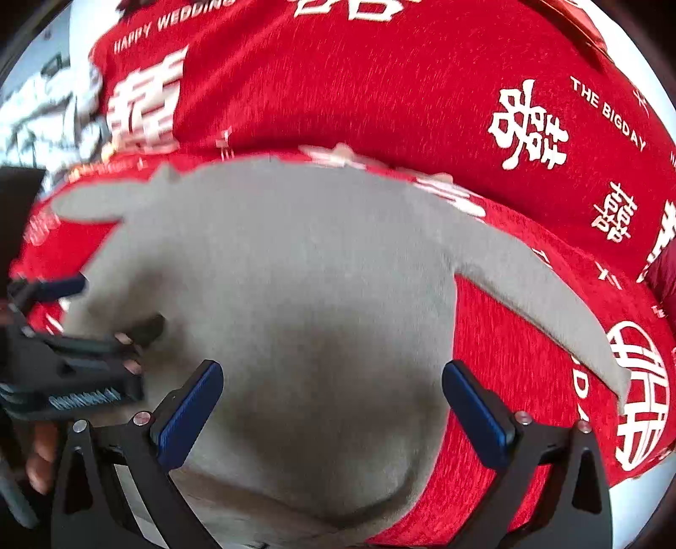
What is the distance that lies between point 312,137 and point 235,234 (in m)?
0.287

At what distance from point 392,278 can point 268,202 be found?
0.572 ft

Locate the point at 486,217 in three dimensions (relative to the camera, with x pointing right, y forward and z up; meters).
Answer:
(0.242, 0.346, 0.110)

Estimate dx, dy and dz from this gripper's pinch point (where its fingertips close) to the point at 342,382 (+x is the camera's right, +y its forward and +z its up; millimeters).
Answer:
(6, 29, -23)

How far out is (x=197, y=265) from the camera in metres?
0.215

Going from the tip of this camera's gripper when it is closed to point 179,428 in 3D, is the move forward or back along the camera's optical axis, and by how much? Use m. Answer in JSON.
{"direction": "back", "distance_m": 0.062}

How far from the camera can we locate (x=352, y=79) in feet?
1.096

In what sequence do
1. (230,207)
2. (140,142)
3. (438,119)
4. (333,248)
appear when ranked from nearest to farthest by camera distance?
(333,248) < (230,207) < (438,119) < (140,142)

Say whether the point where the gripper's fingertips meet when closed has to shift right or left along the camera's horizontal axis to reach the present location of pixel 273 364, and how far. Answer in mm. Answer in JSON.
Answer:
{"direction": "left", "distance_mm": 39}

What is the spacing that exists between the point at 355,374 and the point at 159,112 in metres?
0.689

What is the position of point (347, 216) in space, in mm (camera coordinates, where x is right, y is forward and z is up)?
(17, 278, 79)

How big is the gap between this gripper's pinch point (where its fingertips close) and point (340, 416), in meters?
0.043

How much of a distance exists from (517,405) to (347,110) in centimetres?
45.5

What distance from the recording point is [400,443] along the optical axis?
135mm

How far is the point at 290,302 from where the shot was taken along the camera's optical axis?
0.195 meters

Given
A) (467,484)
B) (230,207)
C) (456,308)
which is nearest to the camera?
(467,484)

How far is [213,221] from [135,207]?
16.4cm

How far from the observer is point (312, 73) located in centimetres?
34.0

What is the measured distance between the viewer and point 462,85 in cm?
30.1

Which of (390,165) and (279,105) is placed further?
(390,165)

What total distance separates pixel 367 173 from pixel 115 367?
38.9cm

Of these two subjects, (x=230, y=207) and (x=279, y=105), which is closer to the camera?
(x=230, y=207)

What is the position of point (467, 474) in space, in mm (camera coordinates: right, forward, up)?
(91, 124, -125)

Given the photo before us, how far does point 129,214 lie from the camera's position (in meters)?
0.273

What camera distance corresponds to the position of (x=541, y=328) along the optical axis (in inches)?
7.66

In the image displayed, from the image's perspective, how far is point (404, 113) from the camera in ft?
1.128

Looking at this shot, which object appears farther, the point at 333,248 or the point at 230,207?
the point at 230,207
